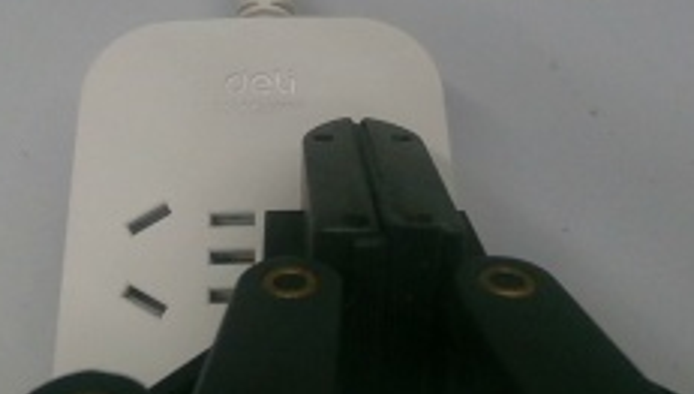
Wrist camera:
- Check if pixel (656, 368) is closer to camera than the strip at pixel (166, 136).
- no
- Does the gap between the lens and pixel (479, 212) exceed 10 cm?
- yes
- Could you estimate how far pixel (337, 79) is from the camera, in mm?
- It's 125 mm away.
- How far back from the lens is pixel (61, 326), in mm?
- 108 mm or so.
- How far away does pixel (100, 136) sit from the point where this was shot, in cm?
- Its depth is about 11.8 cm.
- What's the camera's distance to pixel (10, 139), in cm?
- Pixel (10, 139) sits about 14.5 cm away.
